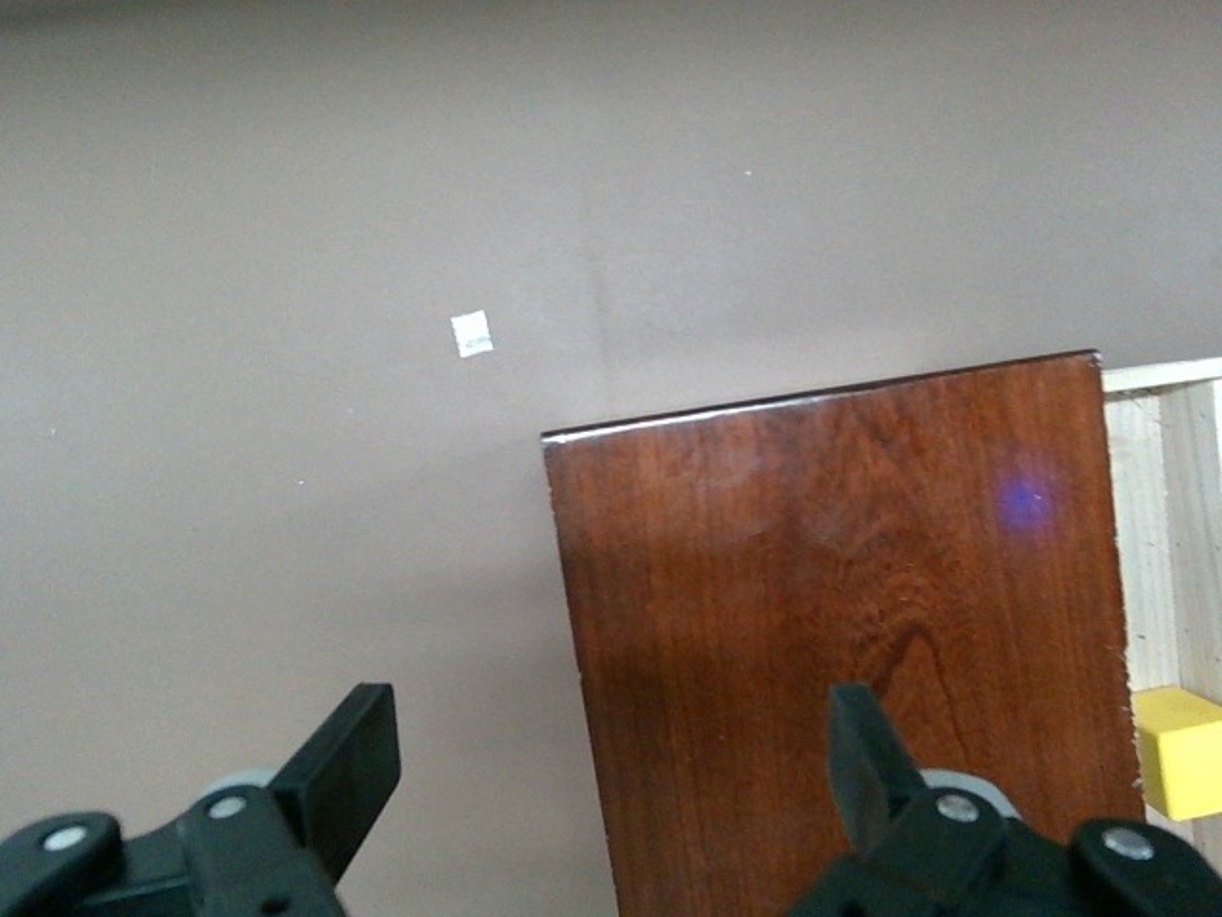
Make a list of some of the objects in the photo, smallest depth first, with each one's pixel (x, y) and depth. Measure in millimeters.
brown wooden board: [944, 545]; 340 mm
yellow block: [1179, 730]; 395 mm
white wooden box: [1163, 421]; 425 mm
white paper piece: [472, 333]; 546 mm

